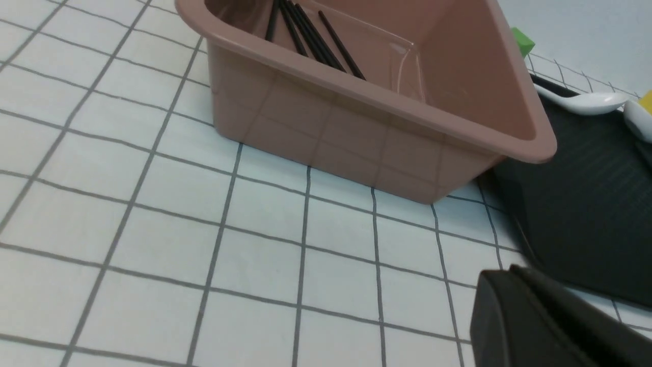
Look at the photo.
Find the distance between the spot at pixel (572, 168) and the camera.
The depth of the spot at pixel (572, 168) is 0.443 metres.
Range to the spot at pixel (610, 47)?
The z-distance from the camera to the spot at pixel (610, 47) is 0.599 metres.
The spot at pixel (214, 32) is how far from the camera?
In this image, the depth of the spot at pixel (214, 32) is roughly 0.230 metres.
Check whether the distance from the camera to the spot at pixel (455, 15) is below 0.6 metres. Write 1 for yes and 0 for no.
1
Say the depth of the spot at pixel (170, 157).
The distance from the camera to the spot at pixel (170, 157) is 0.291 metres.
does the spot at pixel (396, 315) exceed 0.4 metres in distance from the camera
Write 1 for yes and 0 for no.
0
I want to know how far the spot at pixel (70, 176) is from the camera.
Measured from the camera, the spot at pixel (70, 176) is 0.255 metres away.
